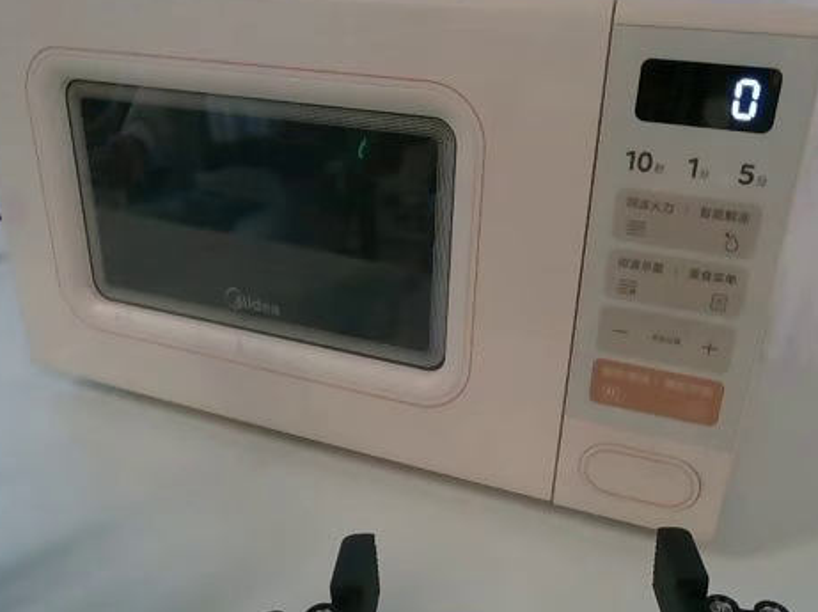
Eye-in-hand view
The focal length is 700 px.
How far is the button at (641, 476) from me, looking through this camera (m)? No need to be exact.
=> The button at (641, 476) lies at roughly 0.33 m from the camera.
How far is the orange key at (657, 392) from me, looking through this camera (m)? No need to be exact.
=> The orange key at (657, 392) lies at roughly 0.32 m from the camera.
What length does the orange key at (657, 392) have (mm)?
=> The real-world length of the orange key at (657, 392) comes to approximately 58 mm.
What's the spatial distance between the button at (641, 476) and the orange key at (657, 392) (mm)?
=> The distance from the button at (641, 476) to the orange key at (657, 392) is 45 mm.
